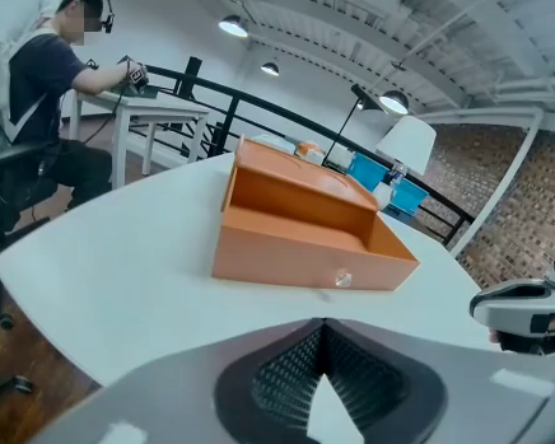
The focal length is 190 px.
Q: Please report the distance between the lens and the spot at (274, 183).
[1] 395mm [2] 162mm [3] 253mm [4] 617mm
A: 3
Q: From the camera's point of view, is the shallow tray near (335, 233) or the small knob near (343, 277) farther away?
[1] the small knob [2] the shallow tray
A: 2
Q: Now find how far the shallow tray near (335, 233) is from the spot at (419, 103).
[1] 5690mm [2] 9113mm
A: 1
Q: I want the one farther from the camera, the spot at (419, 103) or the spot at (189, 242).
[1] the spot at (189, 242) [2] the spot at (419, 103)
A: 2
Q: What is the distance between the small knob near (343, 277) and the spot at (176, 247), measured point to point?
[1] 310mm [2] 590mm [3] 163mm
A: 3
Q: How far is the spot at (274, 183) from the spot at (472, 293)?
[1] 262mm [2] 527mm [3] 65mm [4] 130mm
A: 2
